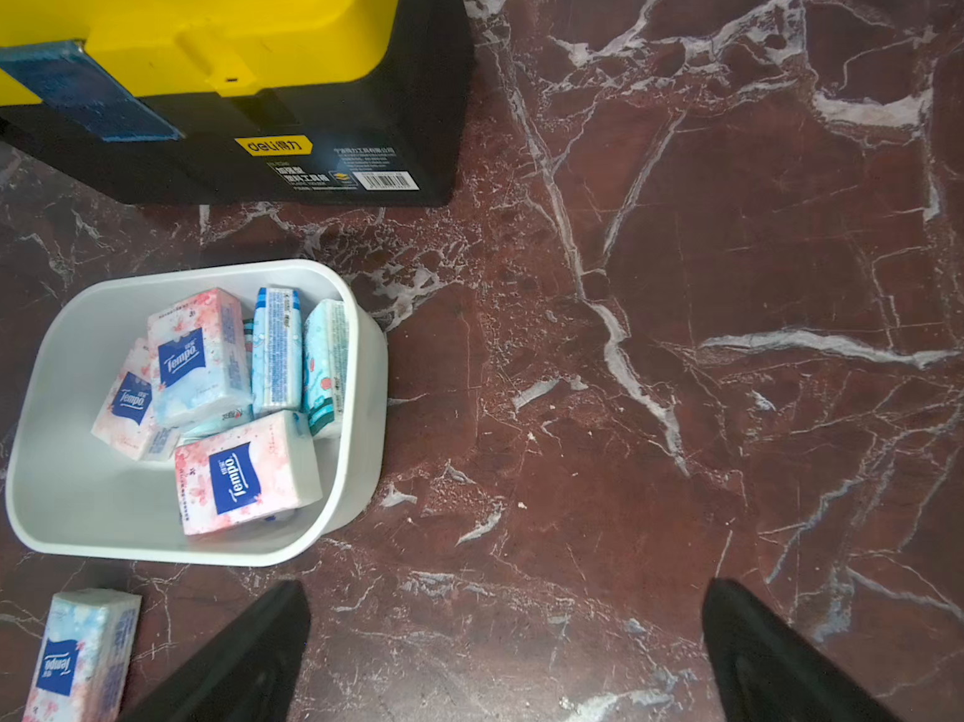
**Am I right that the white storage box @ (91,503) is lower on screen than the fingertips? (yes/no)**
no

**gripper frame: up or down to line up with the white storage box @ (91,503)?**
down

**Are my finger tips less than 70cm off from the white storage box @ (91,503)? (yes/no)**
yes

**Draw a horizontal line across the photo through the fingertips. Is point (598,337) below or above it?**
above

